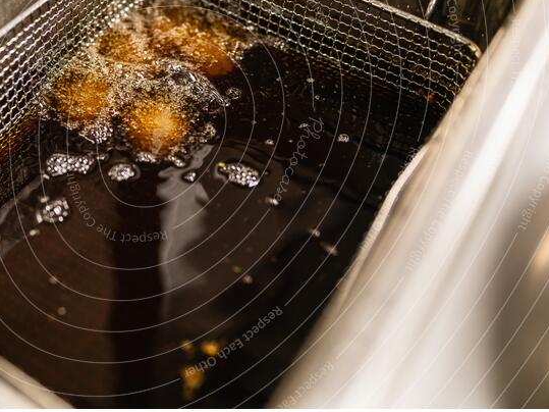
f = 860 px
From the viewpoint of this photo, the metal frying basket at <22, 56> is 41.0cm away.
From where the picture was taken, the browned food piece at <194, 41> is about 44.0cm away.
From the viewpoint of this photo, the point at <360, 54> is 43.1cm away.
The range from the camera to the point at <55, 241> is 37.3cm.
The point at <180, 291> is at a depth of 36.0cm.
